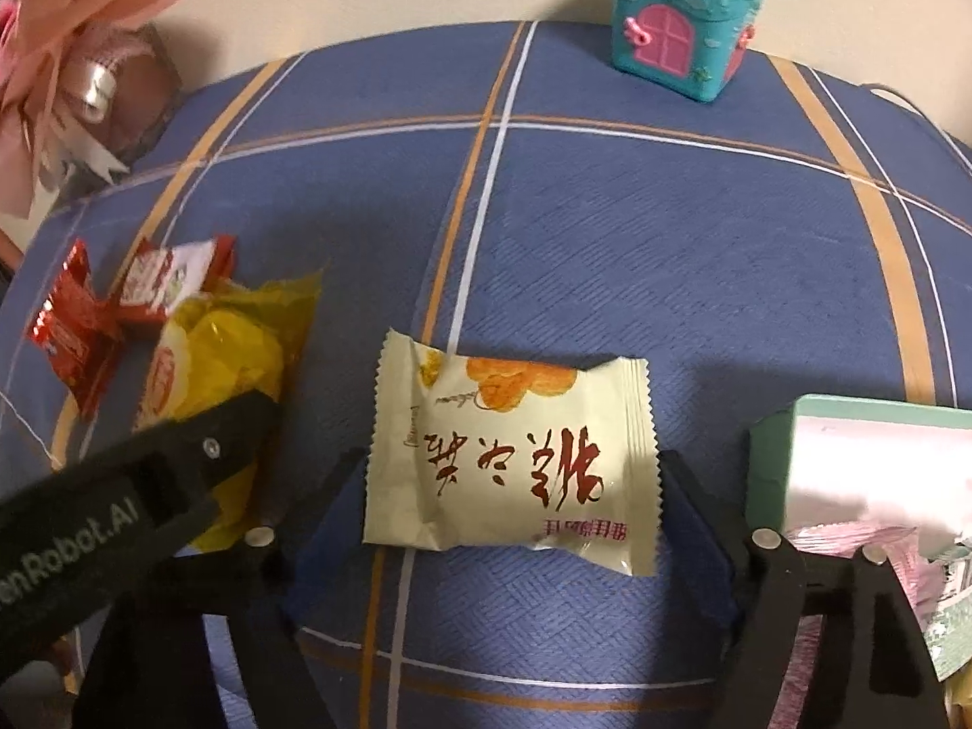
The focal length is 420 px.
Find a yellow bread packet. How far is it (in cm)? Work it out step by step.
Position in the image: (487, 453)
Endpoints: (508, 544), (529, 362)
Span in pixels = √((529 − 508)² + (544 − 362)²) = 183 px
Real span ≈ 5.0 cm
Distance from the camera = focal length × real span / span in pixels = 420 × 5.0 / 183 = 11.5 cm
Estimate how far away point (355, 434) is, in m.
0.130
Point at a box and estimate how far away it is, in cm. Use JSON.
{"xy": [687, 7], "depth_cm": 14.9}
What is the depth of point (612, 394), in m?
0.113
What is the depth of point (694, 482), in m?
0.092
